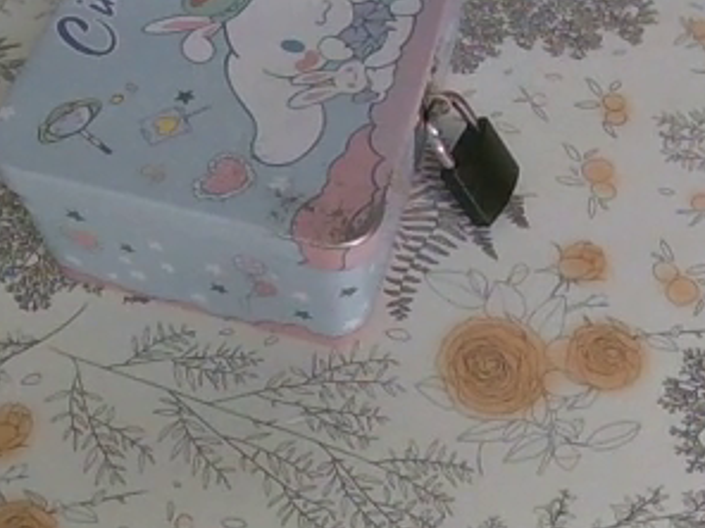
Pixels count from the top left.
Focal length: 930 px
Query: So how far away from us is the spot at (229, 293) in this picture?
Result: Approx. 32.3 centimetres
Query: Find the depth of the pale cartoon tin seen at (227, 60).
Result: Approx. 31.1 centimetres
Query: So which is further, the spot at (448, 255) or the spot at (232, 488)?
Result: The spot at (448, 255)
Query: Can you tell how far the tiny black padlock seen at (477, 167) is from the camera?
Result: Approx. 35.6 centimetres
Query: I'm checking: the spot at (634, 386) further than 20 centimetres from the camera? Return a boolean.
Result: True
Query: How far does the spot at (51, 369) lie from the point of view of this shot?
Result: Approx. 33.5 centimetres
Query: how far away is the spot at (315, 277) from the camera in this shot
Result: Approx. 29.3 centimetres
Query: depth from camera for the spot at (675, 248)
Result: Approx. 36.1 centimetres
